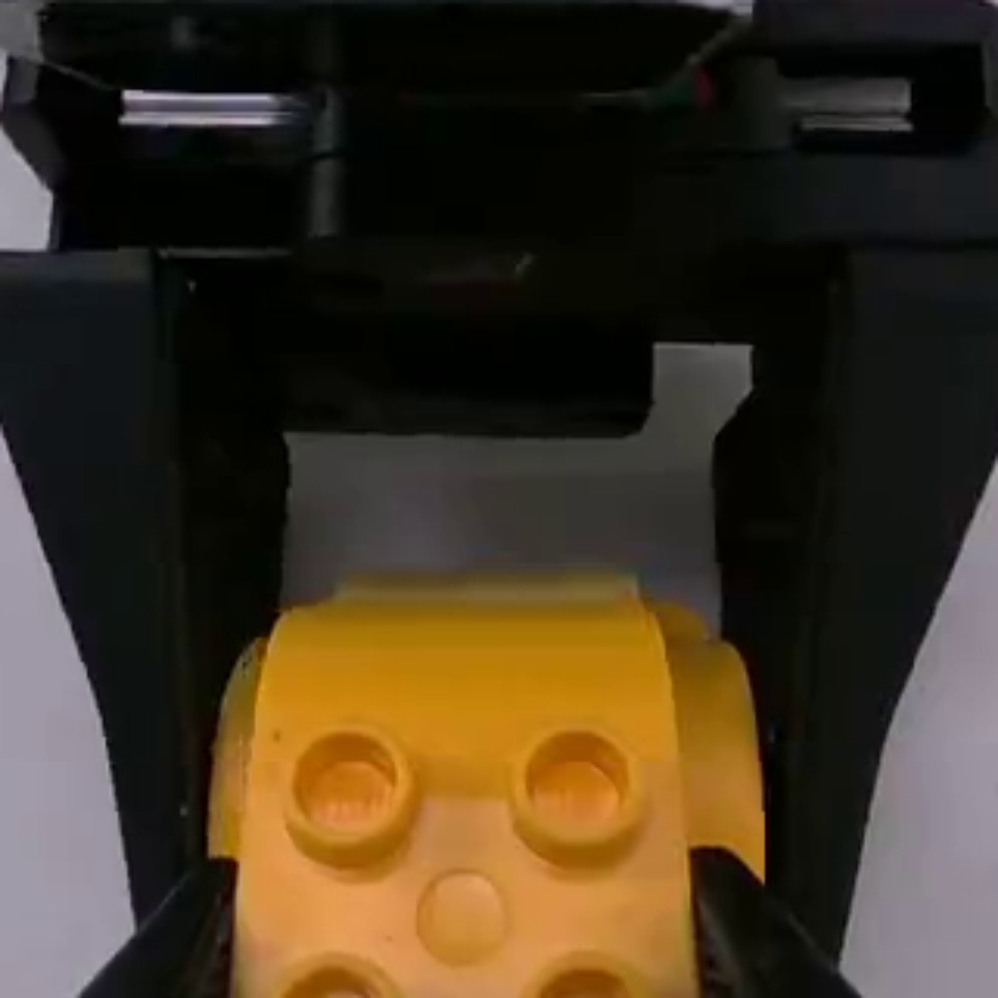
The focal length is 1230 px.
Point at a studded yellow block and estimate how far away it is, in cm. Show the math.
Pixel: (461, 806)
Endpoints: (240, 893), (688, 893)
Size in pixels = 688 - 240 = 448 px
True size ≈ 3.2 cm
Distance = focal length × true size / size in pixels = 1230 × 3.2 / 448 = 8.8 cm
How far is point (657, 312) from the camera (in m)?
0.124
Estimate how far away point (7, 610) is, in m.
0.168
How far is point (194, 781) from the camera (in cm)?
11.5
